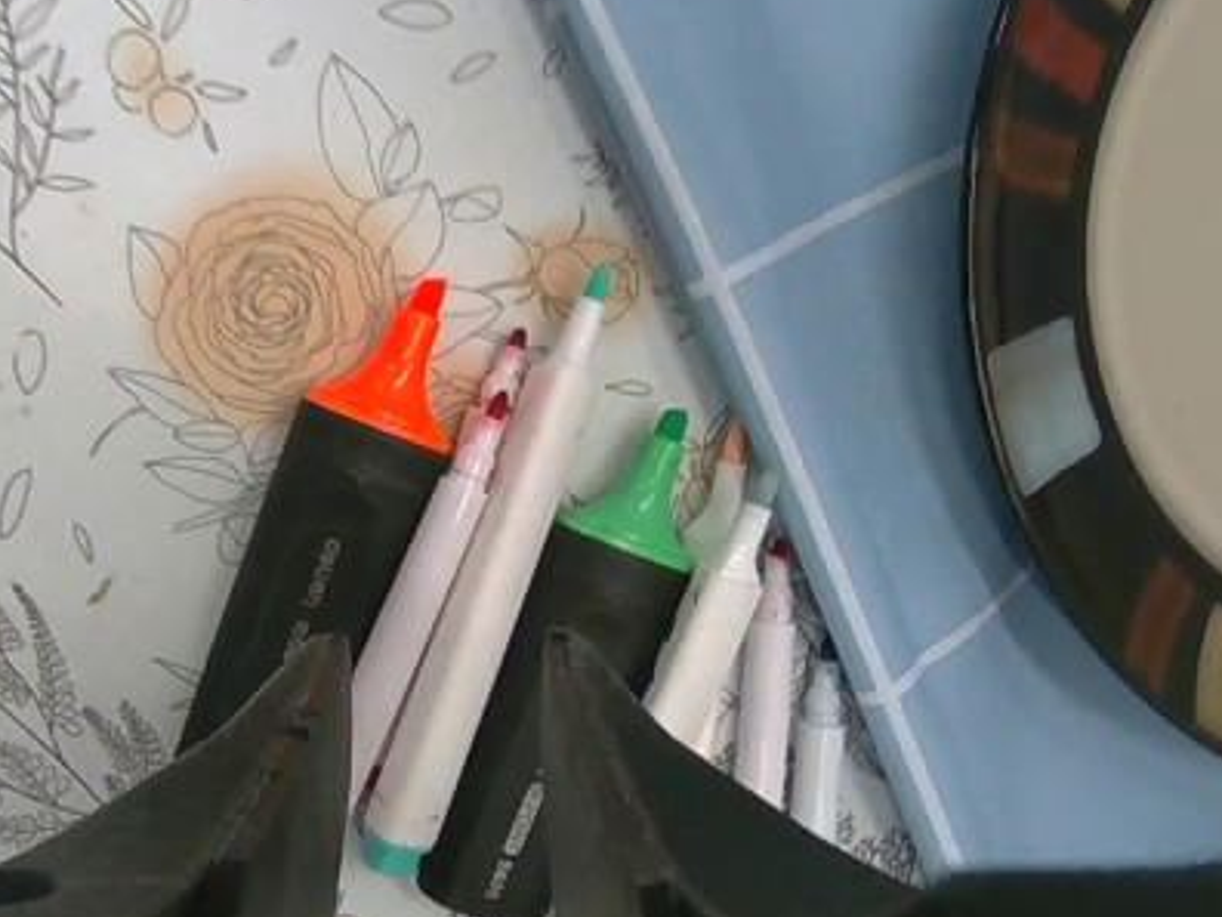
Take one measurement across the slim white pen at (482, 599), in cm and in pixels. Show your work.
True span ≈ 11.1 cm
Edges: (382, 872), (604, 267)
Apparent span = √((604 − 382)² + (872 − 267)²) = 644 px
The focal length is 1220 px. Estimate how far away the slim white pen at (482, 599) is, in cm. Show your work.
Depth = focal length × true span / apparent span = 1220 × 11.1 / 644 = 21.0 cm
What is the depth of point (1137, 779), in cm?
24.9
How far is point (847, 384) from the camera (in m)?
0.22
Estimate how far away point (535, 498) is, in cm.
20.7
